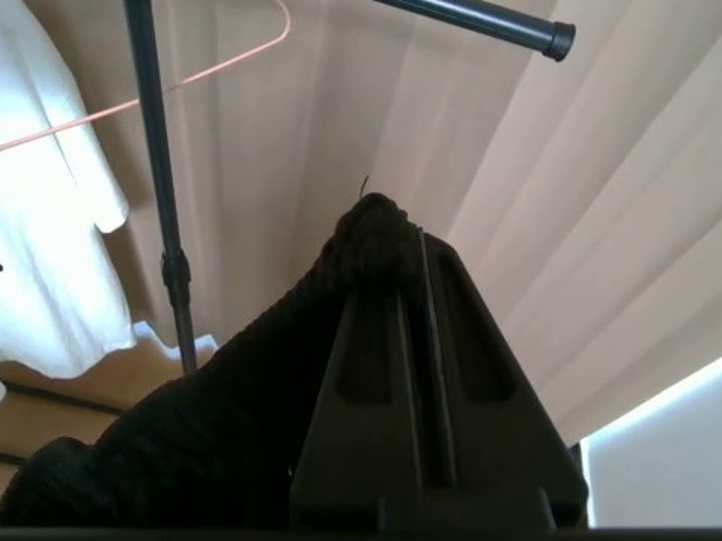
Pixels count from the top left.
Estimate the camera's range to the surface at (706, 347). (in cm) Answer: 97.4 centimeters
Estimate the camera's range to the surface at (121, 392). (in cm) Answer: 126.1 centimeters
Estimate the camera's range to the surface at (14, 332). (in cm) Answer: 82.6 centimeters
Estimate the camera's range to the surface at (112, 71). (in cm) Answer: 69.9 centimeters
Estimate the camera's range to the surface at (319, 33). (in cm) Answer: 62.4 centimeters
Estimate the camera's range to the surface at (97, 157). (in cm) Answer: 68.0 centimeters
